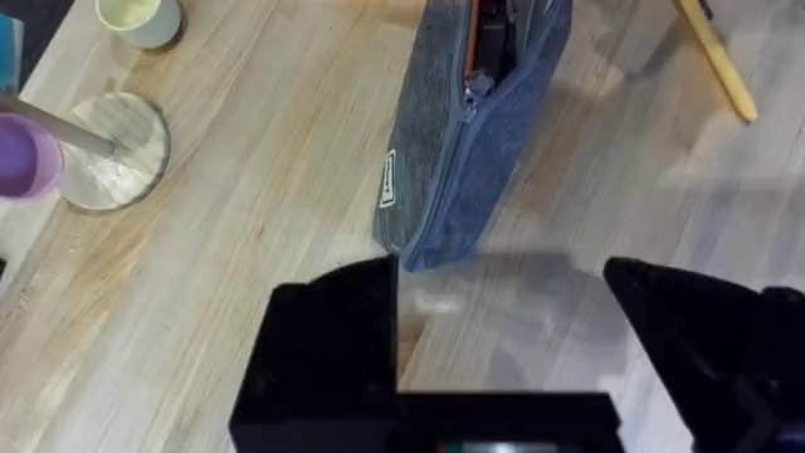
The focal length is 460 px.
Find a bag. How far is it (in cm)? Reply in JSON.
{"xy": [482, 67], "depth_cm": 26.0}
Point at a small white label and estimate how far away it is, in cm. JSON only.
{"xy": [386, 193], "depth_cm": 32.7}
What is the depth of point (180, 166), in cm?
37.5
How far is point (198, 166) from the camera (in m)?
0.374
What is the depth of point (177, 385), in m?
0.346
